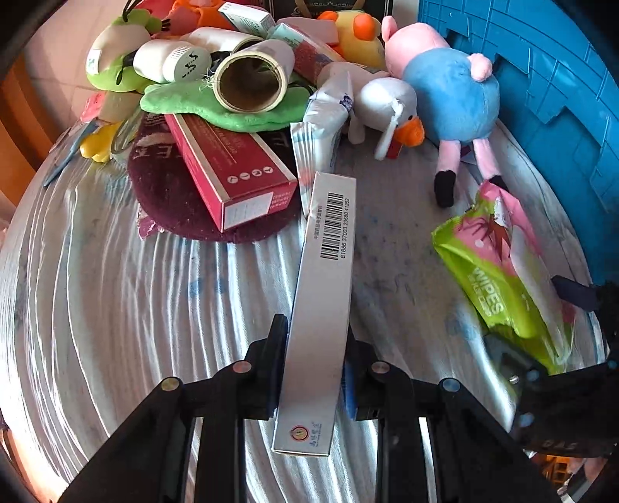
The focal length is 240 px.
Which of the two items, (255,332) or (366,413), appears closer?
(366,413)

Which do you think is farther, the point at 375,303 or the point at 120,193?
the point at 120,193

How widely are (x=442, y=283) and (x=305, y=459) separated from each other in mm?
133

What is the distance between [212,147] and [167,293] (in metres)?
0.095

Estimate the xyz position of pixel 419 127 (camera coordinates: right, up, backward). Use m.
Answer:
(0.079, 0.094, -0.135)

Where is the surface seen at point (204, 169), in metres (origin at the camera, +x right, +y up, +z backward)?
(-0.053, 0.047, -0.107)

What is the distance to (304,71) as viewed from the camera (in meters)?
0.170

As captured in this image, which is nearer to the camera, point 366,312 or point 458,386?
point 458,386

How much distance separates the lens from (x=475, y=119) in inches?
4.61

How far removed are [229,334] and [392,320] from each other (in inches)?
3.65

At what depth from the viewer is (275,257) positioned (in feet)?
0.477

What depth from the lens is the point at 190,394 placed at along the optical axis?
0.214 ft

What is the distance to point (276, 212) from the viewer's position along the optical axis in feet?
0.446

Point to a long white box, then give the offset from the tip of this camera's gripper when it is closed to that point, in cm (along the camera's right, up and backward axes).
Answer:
(325, 294), offset (0.8, 2.1, 3.2)

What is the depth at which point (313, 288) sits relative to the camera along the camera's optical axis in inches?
3.93

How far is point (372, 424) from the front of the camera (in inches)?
4.04

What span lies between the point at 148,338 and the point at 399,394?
0.145 m

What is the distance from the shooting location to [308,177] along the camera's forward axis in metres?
0.123
